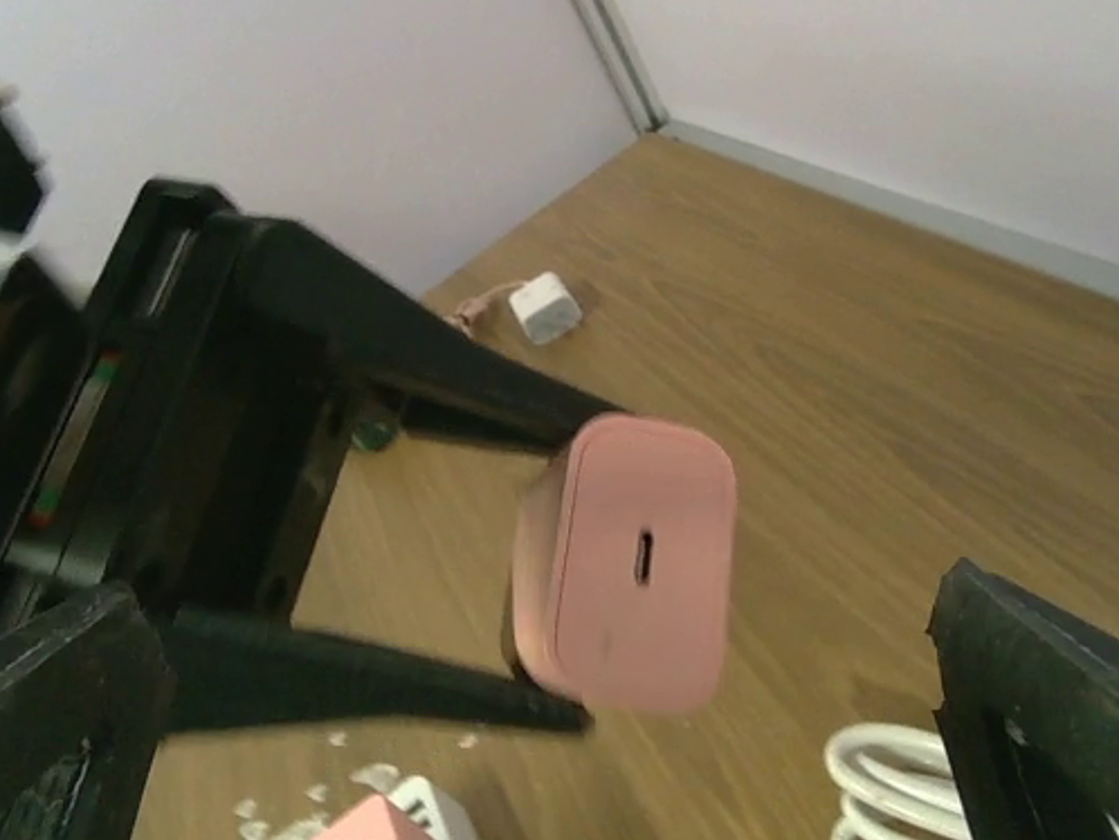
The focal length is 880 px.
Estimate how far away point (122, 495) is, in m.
0.139
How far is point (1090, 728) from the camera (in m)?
0.068
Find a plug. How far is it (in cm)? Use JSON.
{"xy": [544, 306], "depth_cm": 63.1}
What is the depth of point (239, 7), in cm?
70.2
